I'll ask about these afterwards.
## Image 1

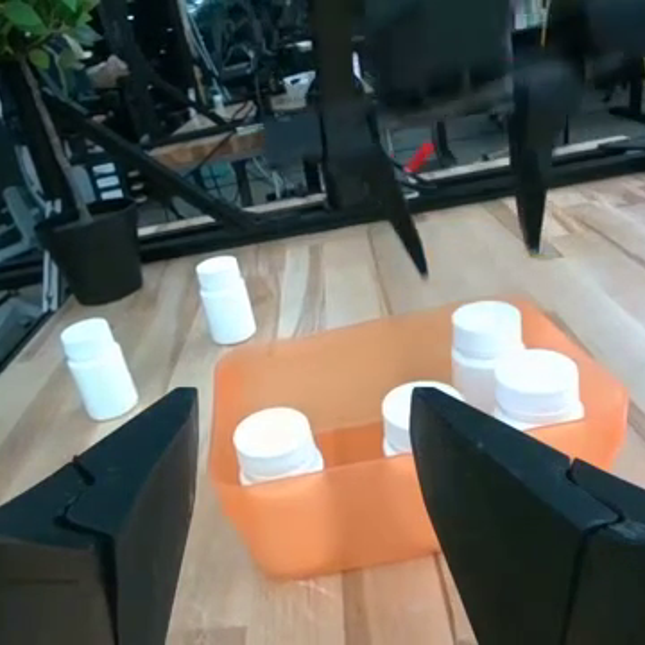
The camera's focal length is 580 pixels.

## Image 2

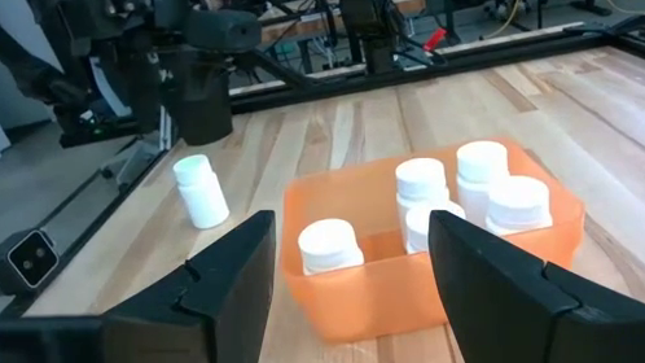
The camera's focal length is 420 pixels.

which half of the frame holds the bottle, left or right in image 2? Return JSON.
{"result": "left"}
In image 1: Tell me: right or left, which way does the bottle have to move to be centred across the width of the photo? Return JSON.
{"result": "right"}
